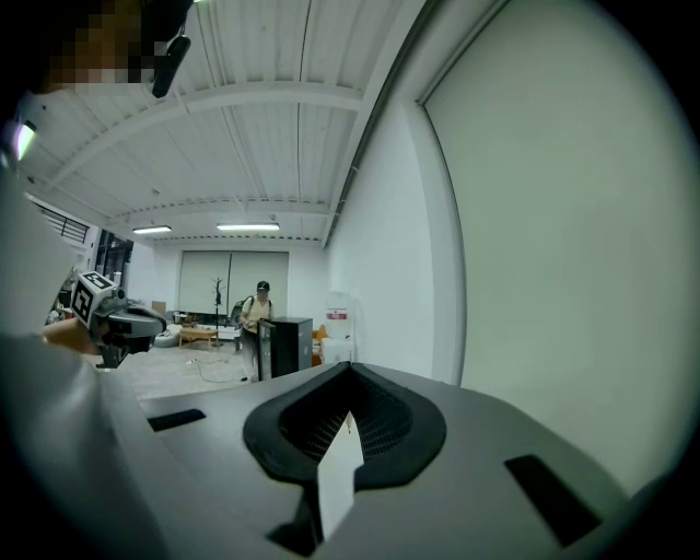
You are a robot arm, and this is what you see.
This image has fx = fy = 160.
* **range offset pixel [228, 247] behind pixel [327, 175]:** 1.62 m.
* **depth order pixel [291, 288] vs pixel [290, 212] - farther:** Pixel [291, 288].
* **pixel [361, 240] range from camera:** 1.48 m.
* **pixel [338, 329] depth from viewpoint:** 1.46 m.
* **pixel [487, 174] depth value:** 0.46 m.
